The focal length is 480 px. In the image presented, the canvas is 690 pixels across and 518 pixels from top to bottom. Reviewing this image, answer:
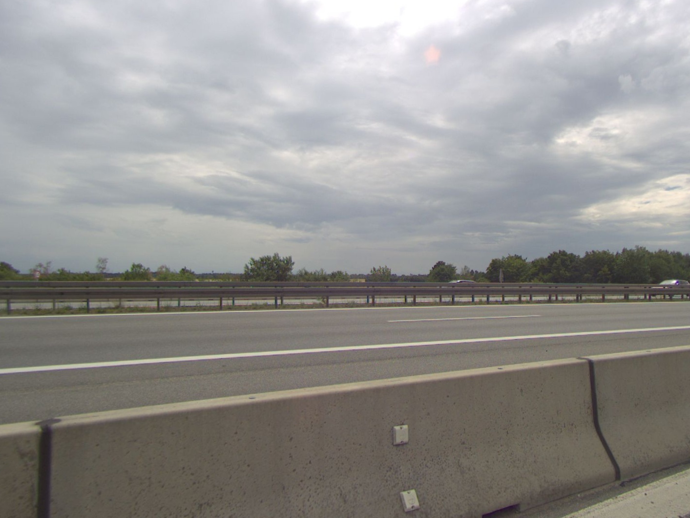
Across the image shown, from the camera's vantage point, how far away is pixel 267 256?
52446mm

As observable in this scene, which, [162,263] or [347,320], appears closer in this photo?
[347,320]

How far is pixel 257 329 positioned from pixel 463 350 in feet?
15.5

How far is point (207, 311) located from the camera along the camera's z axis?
578 inches

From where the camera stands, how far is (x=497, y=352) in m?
8.21

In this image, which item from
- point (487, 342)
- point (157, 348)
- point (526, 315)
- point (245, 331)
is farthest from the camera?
point (526, 315)

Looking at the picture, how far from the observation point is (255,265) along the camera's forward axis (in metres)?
51.8

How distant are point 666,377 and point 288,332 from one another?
772 cm

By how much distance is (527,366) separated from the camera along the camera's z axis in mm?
7128

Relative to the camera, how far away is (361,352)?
8.45 meters

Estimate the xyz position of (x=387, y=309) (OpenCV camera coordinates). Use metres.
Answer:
(1.44, 1.61, 15.89)

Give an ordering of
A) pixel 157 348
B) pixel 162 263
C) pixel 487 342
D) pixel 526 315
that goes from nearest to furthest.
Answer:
pixel 157 348 < pixel 487 342 < pixel 526 315 < pixel 162 263

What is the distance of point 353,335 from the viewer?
9.96 metres

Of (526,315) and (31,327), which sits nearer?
(31,327)

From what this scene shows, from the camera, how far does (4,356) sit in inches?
299

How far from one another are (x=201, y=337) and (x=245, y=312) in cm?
466

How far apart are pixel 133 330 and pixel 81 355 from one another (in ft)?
8.86

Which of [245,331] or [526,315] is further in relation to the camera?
[526,315]

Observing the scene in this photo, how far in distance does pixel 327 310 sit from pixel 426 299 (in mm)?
6453

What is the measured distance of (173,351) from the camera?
8267 mm

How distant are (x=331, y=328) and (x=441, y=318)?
12.7ft

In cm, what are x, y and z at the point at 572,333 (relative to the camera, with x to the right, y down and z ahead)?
(524, 165, 1079)

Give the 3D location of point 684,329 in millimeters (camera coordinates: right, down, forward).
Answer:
(8533, 1703, 11651)
